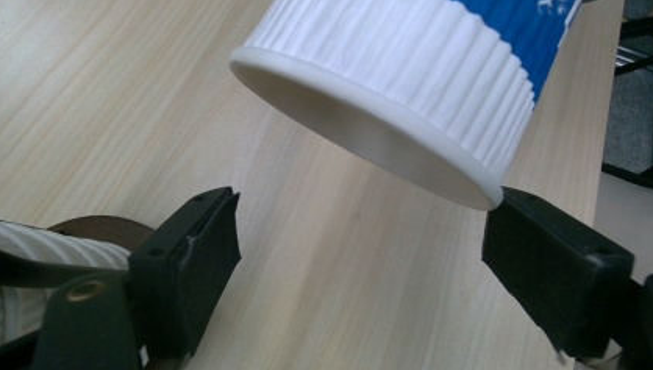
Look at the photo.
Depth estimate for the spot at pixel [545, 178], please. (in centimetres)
Approximately 23.1 cm

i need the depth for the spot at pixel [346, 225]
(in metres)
Approximately 0.210 m

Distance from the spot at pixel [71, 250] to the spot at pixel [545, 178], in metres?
Approximately 0.270 m

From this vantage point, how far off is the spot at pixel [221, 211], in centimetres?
Approximately 8.6 cm

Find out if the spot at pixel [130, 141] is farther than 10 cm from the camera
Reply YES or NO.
YES

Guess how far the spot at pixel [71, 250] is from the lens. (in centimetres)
Approximately 12.8 cm

